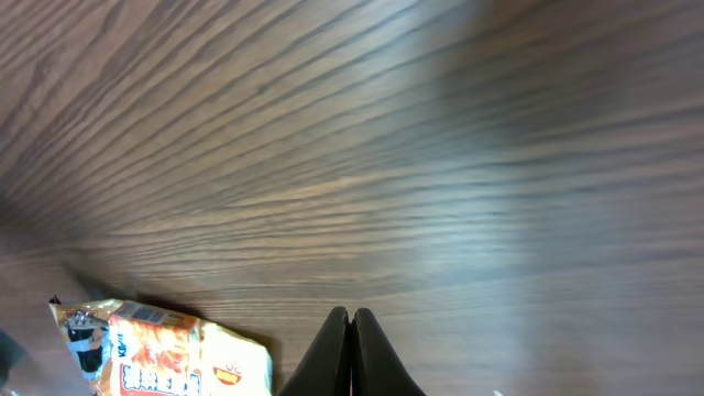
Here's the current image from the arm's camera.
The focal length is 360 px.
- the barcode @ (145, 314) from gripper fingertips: 29 cm
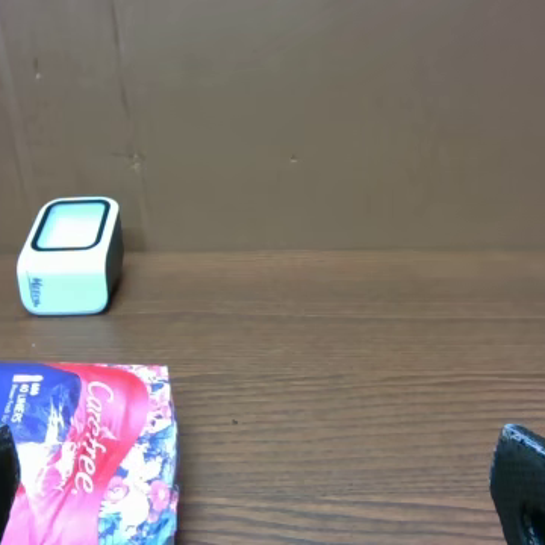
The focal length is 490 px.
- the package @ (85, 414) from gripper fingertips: 21 cm
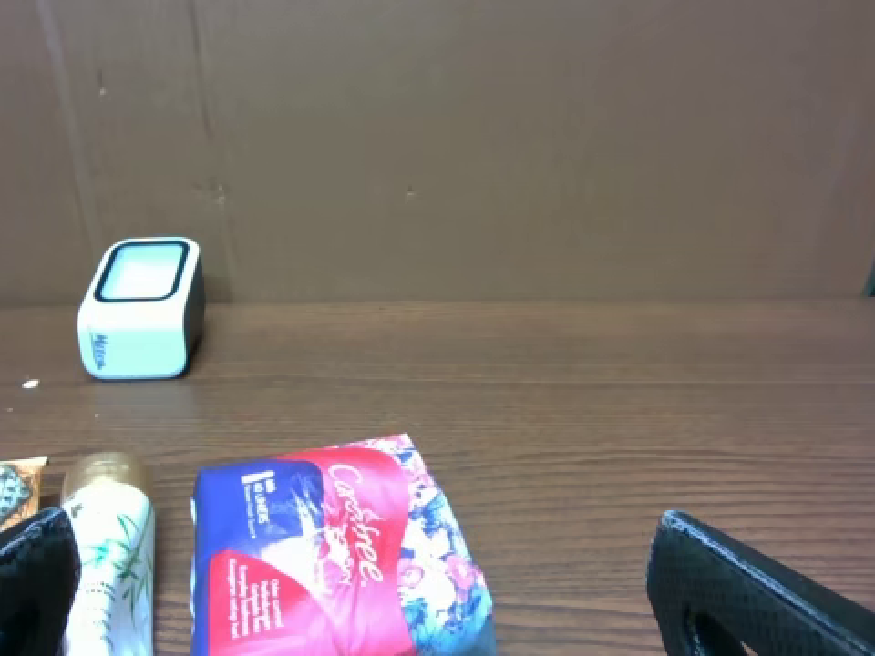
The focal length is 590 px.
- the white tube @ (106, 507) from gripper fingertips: 24 cm
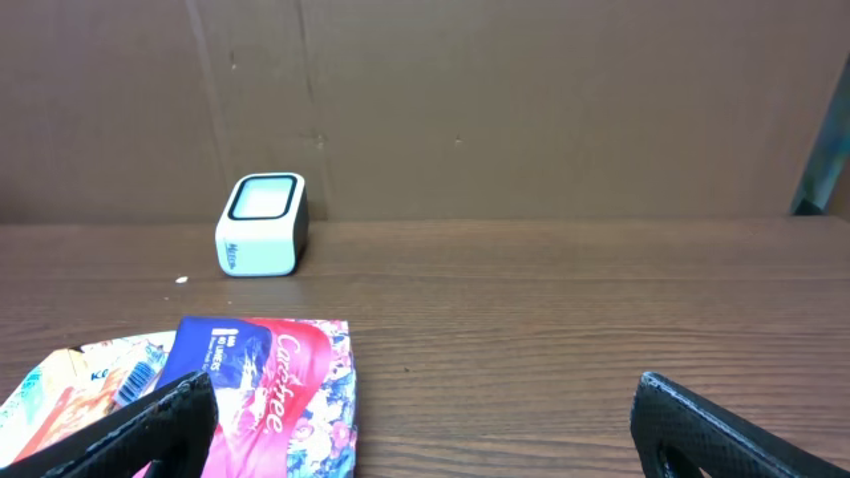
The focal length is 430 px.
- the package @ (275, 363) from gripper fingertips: 21 cm
